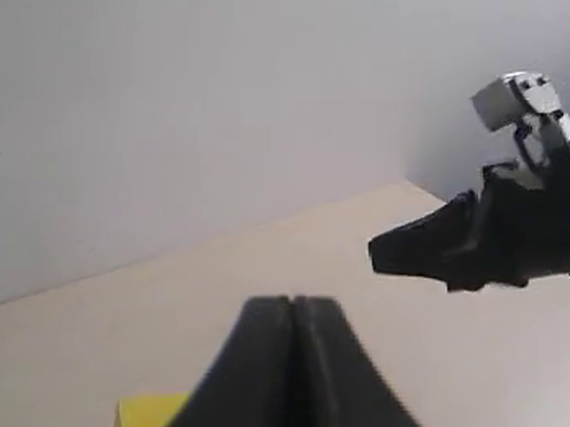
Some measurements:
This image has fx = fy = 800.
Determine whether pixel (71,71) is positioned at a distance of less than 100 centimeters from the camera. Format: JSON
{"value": true}

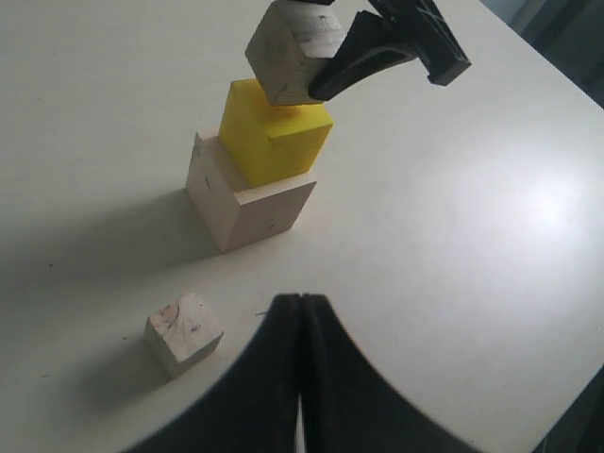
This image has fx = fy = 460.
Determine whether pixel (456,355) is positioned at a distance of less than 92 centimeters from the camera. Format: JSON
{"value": true}

